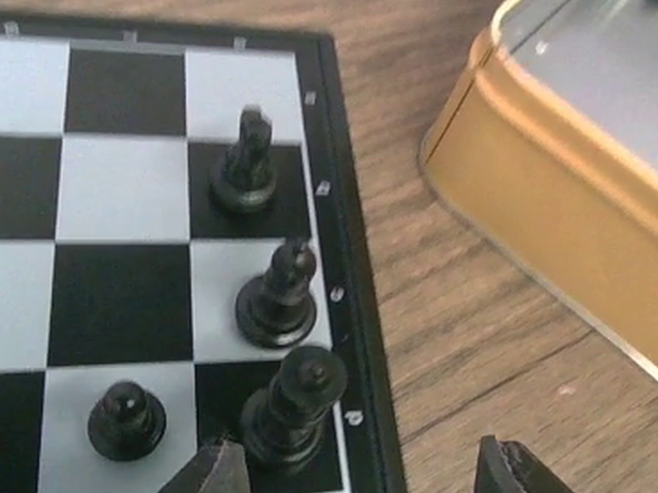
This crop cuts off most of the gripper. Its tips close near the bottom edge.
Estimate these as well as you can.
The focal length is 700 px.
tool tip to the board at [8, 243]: 11 cm
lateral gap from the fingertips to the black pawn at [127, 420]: Left: 5 cm
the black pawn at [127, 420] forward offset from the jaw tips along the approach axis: 3 cm
